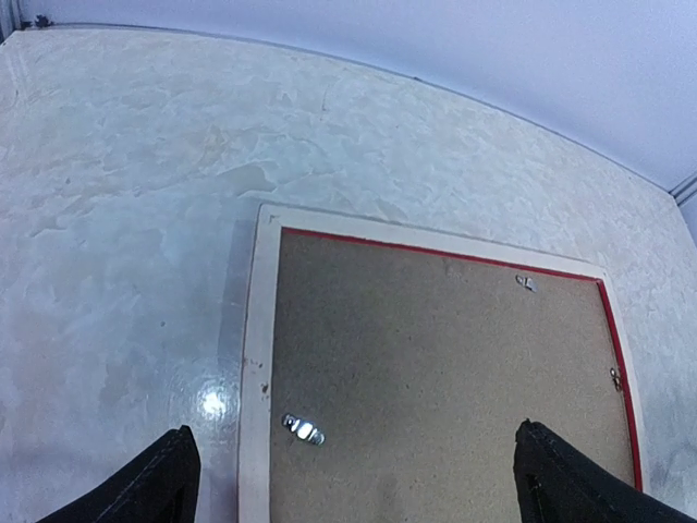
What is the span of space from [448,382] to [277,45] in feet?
1.25

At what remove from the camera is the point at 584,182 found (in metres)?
0.44

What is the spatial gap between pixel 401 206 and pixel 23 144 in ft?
1.04

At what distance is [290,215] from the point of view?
253 millimetres

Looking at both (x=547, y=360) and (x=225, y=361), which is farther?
(x=547, y=360)

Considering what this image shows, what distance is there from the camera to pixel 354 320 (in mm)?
236

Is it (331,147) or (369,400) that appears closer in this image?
(369,400)

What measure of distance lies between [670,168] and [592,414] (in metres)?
0.60

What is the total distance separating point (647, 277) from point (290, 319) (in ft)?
1.50

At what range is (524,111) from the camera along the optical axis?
1.559 feet

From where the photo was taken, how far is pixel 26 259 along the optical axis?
187 millimetres

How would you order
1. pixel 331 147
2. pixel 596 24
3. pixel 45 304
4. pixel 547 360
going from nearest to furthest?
1. pixel 45 304
2. pixel 547 360
3. pixel 331 147
4. pixel 596 24

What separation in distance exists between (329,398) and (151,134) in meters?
0.23

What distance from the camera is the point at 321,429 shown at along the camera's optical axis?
19.7 cm

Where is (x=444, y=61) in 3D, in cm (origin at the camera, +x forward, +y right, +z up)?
(41.3, 11.5, 24.3)

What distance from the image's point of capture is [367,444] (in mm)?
202

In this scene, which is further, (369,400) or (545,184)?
(545,184)

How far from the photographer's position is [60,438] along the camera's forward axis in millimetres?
151

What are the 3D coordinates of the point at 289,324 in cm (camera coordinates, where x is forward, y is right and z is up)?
(21.9, -3.5, -3.6)

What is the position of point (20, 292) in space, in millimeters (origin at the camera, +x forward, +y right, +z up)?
(177, -204, -19)

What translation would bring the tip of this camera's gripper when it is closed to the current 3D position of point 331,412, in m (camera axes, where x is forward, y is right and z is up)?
(0.110, -0.011, -0.033)

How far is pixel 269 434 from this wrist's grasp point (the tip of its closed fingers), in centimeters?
11.0

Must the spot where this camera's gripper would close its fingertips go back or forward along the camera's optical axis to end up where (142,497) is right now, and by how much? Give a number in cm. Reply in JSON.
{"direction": "back", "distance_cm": 3.0}

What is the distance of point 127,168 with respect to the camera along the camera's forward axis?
0.793ft

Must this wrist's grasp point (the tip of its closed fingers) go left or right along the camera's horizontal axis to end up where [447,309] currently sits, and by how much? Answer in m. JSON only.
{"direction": "right", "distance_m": 0.067}

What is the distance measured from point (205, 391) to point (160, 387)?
0.083ft

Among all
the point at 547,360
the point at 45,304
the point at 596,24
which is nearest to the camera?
the point at 45,304
